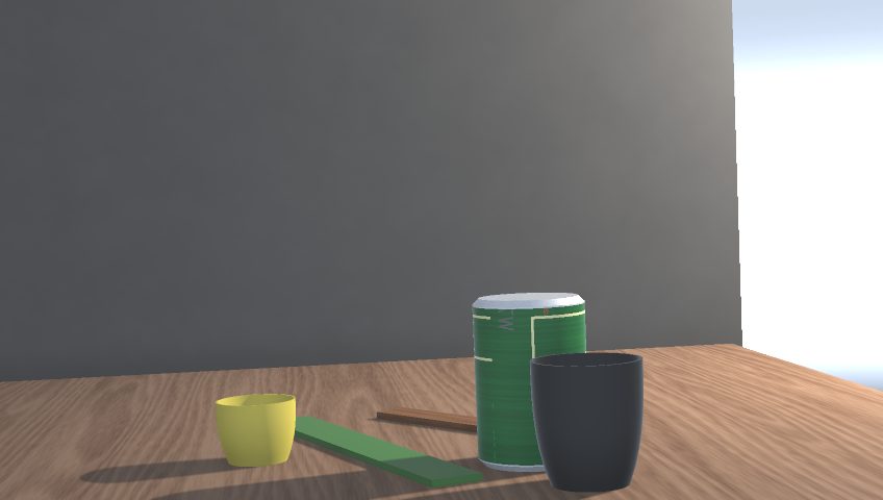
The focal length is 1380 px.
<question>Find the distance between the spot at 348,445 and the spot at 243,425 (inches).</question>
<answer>3 inches</answer>
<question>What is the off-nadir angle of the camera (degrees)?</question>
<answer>88°</answer>
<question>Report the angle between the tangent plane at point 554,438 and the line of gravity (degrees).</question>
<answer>8°</answer>
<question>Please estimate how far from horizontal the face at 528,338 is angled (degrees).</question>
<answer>90°</answer>
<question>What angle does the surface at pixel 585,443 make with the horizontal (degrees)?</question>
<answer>81°</answer>
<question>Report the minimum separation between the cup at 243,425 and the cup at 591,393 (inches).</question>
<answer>7 inches</answer>
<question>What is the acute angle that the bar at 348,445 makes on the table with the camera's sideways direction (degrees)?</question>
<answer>63°</answer>
